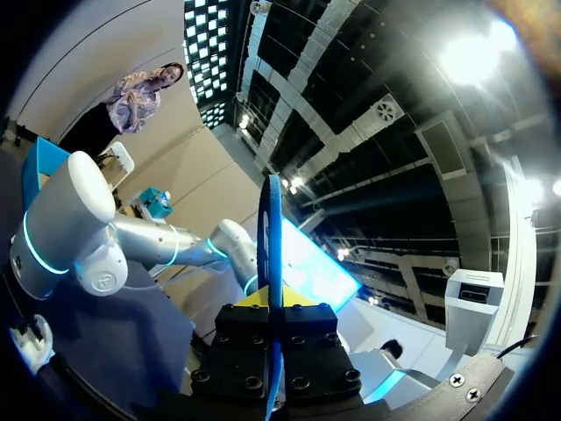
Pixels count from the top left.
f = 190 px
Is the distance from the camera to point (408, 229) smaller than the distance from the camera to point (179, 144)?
nope
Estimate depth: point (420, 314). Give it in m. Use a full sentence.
The distance between the camera and point (420, 314) comes out to 4.78 m.
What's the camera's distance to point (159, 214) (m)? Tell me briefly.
The range from the camera to point (159, 214) is 1.60 m.
